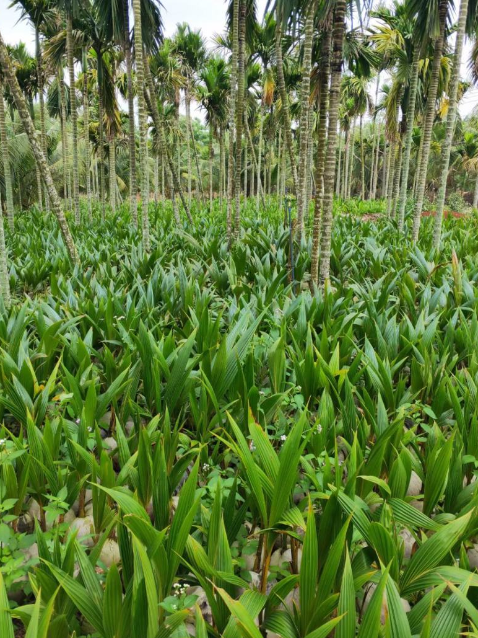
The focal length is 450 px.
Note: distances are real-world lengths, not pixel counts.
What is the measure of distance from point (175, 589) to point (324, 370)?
1.55 metres

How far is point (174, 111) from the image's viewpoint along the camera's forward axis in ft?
73.0

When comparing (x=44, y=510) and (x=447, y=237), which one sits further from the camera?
(x=447, y=237)

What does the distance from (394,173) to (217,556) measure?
1796 cm

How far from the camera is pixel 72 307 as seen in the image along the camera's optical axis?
4412 mm

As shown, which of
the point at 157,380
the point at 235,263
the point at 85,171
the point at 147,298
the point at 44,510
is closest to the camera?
the point at 44,510

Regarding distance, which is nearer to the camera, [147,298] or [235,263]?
[147,298]

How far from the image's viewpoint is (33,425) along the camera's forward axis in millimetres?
2177

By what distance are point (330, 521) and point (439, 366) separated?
183 centimetres

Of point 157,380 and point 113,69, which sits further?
point 113,69

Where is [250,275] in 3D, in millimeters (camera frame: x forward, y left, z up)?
(6275, -160, 605)

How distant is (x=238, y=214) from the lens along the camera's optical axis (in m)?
9.01

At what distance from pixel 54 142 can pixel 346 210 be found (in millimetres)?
18392

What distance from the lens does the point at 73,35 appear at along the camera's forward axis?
11.3 meters

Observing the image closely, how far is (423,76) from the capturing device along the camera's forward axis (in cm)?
1341

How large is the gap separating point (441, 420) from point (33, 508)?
7.85 feet

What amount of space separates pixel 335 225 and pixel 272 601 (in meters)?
10.4

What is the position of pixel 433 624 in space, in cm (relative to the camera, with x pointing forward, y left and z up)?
(130, -57, -89)

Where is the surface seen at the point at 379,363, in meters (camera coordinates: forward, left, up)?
(2.95, -0.92, -0.29)

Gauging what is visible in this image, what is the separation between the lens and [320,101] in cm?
818

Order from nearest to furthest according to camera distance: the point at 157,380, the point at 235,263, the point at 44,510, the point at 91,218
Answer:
the point at 44,510, the point at 157,380, the point at 235,263, the point at 91,218

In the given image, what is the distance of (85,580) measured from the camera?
156 centimetres

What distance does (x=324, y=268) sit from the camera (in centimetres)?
582
